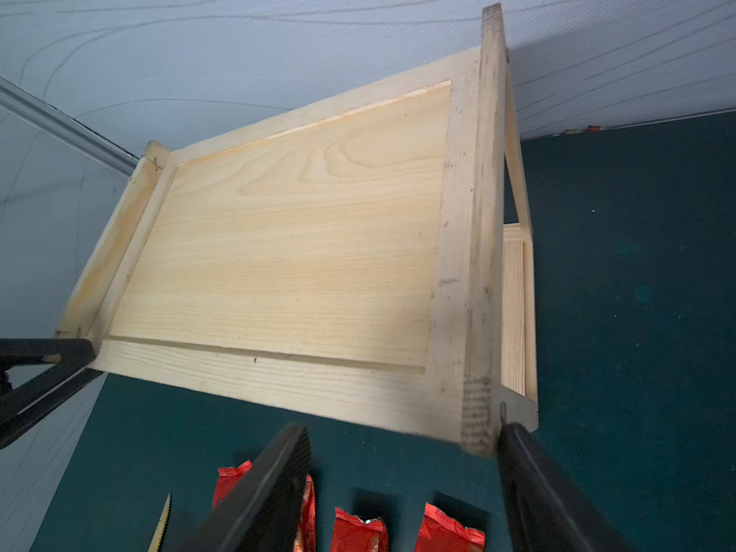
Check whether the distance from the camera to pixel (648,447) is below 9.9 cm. No.
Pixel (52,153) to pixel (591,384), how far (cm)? 87.5 cm.
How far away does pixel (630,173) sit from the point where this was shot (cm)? 29.7 cm.
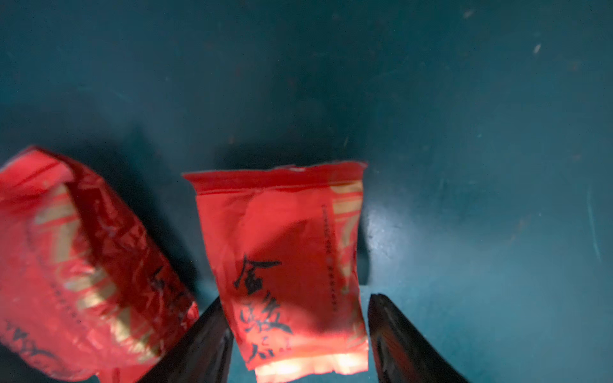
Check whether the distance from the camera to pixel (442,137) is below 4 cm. No.
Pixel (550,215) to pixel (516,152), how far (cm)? 3.6 cm.
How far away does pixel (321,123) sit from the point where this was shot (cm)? 7.4 cm.
